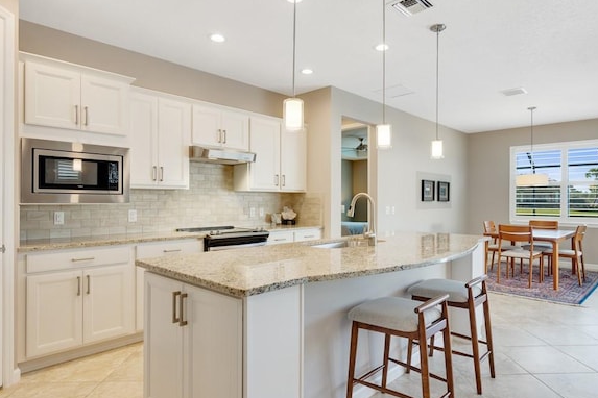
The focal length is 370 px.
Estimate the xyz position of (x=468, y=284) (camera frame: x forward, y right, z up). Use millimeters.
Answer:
(2217, 1031, -523)

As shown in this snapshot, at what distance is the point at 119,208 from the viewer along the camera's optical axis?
141 inches

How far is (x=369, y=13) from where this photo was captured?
9.25 ft

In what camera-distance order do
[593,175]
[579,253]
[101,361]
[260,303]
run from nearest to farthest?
1. [260,303]
2. [101,361]
3. [579,253]
4. [593,175]

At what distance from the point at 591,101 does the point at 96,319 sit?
6744 millimetres

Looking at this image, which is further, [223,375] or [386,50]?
[386,50]

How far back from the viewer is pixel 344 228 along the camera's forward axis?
6715 mm

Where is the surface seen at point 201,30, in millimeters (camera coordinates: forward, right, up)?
(3177, -832, 1451)

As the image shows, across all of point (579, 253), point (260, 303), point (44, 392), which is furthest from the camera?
point (579, 253)

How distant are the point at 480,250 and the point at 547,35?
1.99 meters

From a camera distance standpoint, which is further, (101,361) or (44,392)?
(101,361)

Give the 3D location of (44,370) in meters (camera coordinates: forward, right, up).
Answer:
(2.77, -1.85, -1.25)

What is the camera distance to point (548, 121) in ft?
21.7

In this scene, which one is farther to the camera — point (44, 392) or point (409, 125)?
point (409, 125)

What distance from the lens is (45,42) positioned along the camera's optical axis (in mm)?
3144

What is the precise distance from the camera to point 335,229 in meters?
4.62

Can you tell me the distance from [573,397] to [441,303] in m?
1.23

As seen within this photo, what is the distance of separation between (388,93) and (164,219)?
3.25 meters

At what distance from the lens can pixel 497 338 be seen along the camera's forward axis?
10.8ft

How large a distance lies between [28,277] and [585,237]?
317 inches

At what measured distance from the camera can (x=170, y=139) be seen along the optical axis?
3670mm

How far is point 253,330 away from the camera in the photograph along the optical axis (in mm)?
1459

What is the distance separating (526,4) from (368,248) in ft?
7.10
